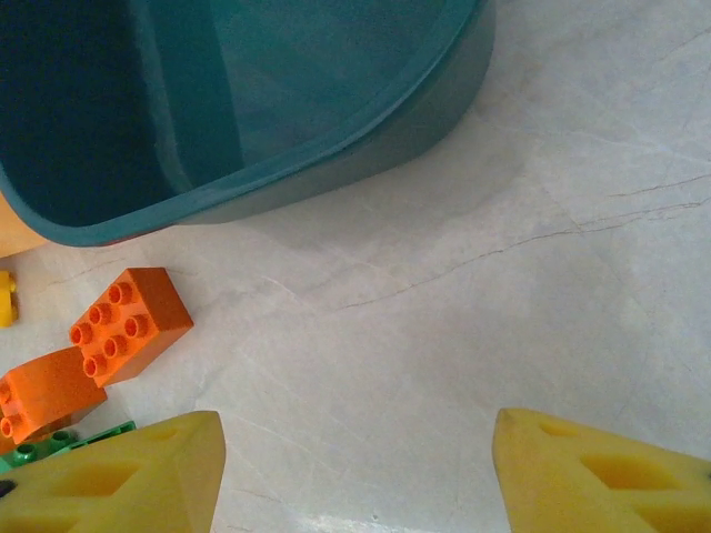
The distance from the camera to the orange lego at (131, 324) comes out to 178 millimeters.
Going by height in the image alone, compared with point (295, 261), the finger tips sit lower.
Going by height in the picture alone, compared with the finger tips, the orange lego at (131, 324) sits higher.
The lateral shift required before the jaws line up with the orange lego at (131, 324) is 92 millimeters left.
